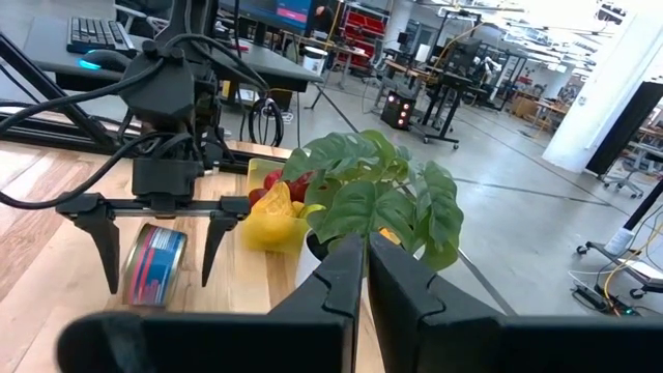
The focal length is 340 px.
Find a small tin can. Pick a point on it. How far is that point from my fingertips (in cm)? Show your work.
Where the fingertips would meet: pixel (364, 245), depth ~ 10.9 cm
Small tin can: pixel (160, 245), depth ~ 36.4 cm
Forward = object depth - fingertip depth = 36.4 - 10.9 = 25.5 cm
Right of the fingertips ~ -19.7 cm
Down from the fingertips ~ 4.4 cm
Distance = sqrt(forward**2 + right**2 + down**2) = sqrt(25.5**2 + (-19.7)**2 + 4.4**2) = 32.5 cm
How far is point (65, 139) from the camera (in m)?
0.587
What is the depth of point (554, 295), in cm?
226.9
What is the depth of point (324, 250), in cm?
40.5
